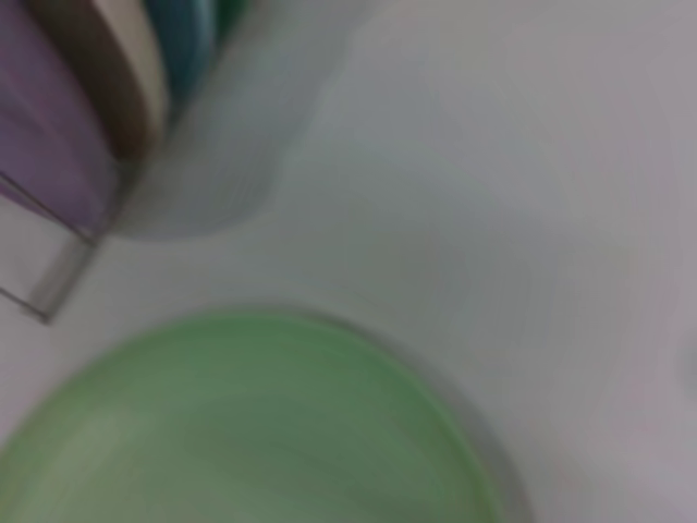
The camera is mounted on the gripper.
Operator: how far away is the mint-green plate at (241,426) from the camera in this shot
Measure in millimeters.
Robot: 240 mm
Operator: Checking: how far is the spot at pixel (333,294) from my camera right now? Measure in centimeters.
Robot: 26.0 cm
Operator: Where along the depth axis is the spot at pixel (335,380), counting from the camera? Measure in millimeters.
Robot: 241 mm
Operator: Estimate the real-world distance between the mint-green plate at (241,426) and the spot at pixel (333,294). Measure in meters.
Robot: 0.061 m
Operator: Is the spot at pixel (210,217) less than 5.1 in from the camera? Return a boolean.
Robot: false
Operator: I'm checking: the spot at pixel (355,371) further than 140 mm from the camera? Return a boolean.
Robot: true
